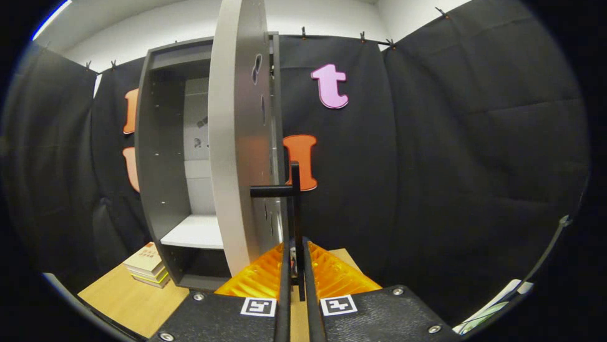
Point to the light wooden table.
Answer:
(133, 301)

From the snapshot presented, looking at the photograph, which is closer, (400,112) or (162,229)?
(162,229)

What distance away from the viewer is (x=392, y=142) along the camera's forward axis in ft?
3.370

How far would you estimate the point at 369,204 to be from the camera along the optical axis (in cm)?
104.7

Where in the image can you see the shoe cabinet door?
(239, 113)

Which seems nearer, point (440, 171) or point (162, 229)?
point (162, 229)

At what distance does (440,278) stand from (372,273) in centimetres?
46.2

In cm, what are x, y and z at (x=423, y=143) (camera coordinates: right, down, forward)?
(63.5, -15.3, 93.4)

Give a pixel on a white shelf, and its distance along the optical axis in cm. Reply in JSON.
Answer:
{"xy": [194, 231], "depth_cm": 50.4}

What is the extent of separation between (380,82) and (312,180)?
28.57 inches

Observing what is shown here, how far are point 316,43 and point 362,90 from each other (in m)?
0.397

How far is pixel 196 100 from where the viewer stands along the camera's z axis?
640mm

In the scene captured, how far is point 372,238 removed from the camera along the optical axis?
3.524ft

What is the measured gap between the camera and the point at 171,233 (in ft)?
1.555

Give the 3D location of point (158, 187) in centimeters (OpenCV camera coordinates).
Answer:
(-39.6, 5.9, 45.7)

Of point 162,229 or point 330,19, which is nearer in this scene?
point 162,229

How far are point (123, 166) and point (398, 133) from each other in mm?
1520

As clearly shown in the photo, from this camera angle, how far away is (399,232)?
1100 millimetres

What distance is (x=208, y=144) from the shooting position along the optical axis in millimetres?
657

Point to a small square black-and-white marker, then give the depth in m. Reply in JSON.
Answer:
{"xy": [258, 307], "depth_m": 0.063}

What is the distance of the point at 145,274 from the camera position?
17.99 inches
